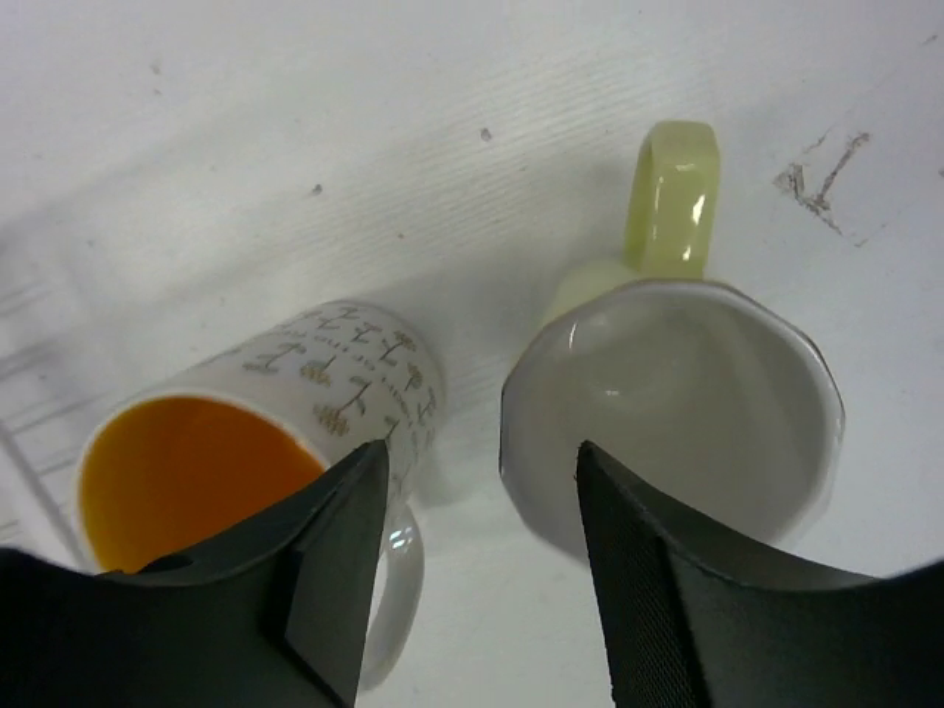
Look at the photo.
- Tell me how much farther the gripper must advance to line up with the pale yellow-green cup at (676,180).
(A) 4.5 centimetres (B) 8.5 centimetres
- A
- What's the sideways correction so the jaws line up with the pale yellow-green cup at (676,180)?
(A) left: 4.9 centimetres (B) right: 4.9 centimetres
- B
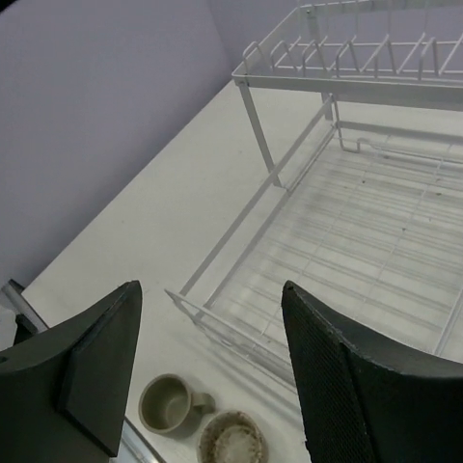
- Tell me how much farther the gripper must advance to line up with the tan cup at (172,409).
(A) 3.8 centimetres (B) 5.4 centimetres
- B
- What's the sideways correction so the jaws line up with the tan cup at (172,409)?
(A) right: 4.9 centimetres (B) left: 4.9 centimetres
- B
